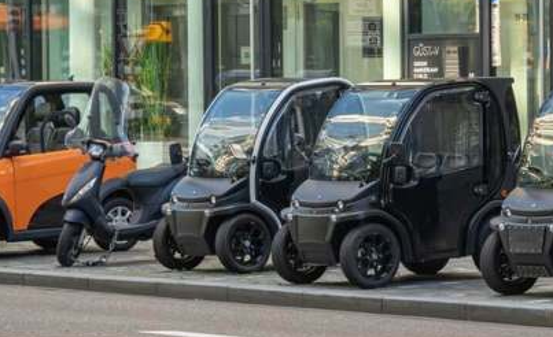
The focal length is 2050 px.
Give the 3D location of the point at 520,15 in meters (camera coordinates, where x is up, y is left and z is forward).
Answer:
(1.81, -2.89, 24.19)

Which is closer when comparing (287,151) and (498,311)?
(498,311)

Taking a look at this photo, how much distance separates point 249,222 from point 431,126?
2195 millimetres

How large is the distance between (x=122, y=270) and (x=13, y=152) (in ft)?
7.32

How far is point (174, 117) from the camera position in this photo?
93.1 feet

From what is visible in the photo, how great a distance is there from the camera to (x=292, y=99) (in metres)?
18.3

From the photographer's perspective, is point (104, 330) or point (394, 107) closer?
point (104, 330)

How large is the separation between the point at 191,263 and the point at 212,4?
375 inches

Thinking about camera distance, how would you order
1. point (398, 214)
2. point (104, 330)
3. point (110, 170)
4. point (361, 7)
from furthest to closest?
point (361, 7)
point (110, 170)
point (398, 214)
point (104, 330)

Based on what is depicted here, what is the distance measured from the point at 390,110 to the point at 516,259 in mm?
2096

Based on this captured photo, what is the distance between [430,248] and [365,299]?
4.20ft

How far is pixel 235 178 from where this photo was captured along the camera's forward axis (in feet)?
59.3

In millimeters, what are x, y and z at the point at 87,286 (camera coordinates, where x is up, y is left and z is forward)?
(-1042, 1660, 18175)

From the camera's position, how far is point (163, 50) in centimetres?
2854

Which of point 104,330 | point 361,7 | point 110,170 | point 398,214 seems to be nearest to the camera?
point 104,330

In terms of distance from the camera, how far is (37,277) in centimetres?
1861

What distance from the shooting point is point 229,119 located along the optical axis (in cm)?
1847

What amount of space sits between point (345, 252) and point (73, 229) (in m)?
3.80

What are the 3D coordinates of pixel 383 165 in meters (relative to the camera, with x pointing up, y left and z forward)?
(0.03, -0.86, 16.45)

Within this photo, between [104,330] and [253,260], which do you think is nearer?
[104,330]

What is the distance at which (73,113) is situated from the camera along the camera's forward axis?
2082 centimetres

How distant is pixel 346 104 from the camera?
1718 centimetres

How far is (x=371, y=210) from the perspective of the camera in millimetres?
16428
